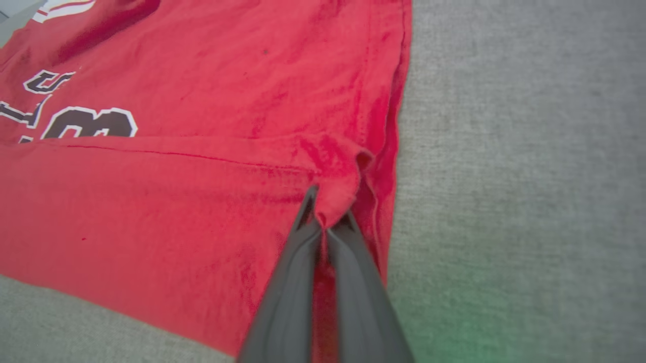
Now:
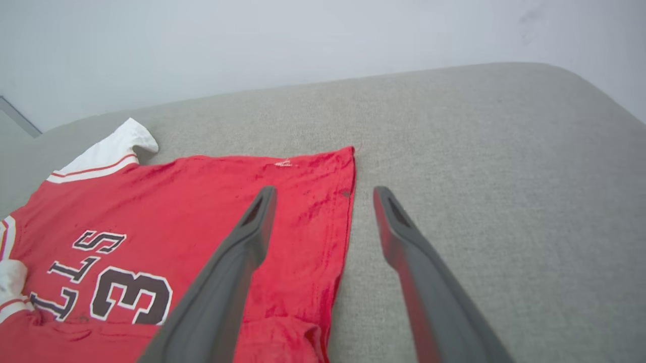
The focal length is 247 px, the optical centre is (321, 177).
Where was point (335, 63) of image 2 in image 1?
out of view
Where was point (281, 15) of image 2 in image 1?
out of view
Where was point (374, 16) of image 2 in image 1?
out of view
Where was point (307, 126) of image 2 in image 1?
out of view
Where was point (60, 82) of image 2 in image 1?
out of view
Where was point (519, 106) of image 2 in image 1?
out of view
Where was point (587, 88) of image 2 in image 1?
out of view
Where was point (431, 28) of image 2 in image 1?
out of view
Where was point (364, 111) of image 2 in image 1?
out of view
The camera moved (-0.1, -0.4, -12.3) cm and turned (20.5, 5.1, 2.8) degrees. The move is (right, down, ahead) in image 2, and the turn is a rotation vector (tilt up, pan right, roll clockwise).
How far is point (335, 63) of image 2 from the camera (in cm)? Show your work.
Same point in image 1: out of view, so can't triangulate
Depth ≈ 56.1 cm
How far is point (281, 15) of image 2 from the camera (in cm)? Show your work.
Same point in image 1: out of view, so can't triangulate
Depth ≈ 50.4 cm
